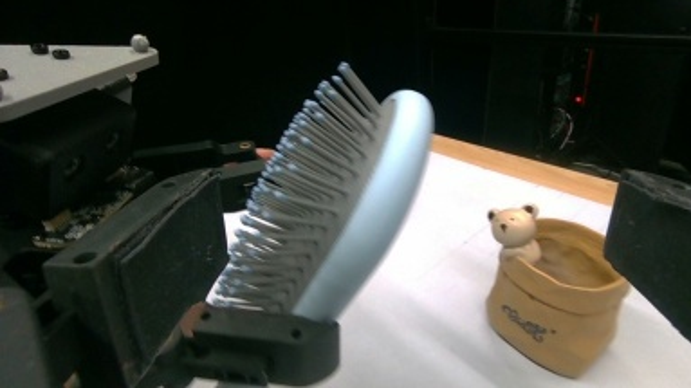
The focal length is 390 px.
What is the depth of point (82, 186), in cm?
13.1
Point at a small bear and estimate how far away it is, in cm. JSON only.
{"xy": [513, 221], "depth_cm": 24.5}
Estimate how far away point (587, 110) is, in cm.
184.1
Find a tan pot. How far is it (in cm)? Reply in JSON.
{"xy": [552, 302], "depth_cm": 23.3}
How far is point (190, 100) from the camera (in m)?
1.075
